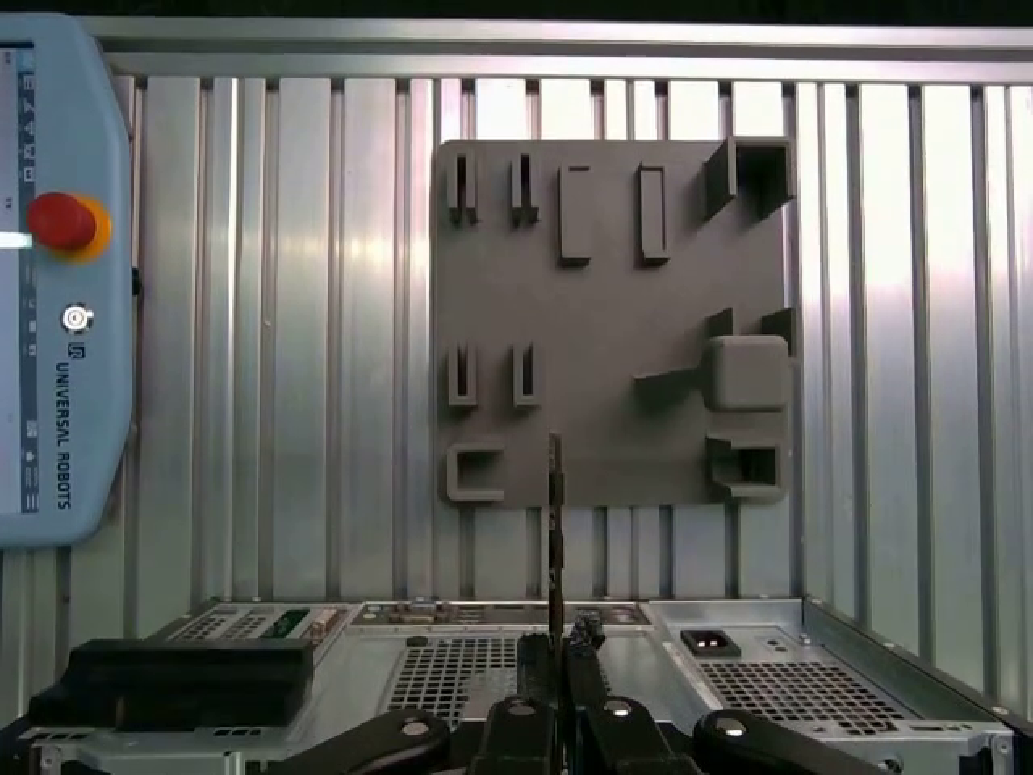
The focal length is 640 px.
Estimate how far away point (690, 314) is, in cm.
37.6
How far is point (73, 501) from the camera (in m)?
0.340
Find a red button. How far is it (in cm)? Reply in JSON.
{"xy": [62, 225], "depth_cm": 32.5}
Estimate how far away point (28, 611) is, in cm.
36.5
